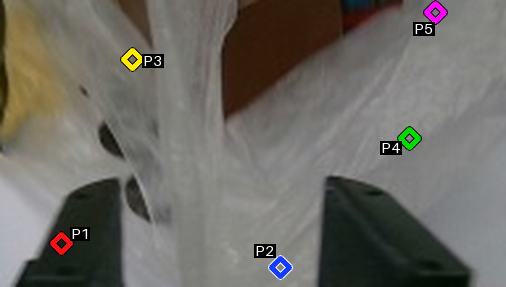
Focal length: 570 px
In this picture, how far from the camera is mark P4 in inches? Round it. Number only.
7
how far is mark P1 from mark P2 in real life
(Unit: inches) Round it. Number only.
3
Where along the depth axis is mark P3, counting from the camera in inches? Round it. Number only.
7
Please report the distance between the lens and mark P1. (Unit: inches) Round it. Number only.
3
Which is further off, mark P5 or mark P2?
mark P5
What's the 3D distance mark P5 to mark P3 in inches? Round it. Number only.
4
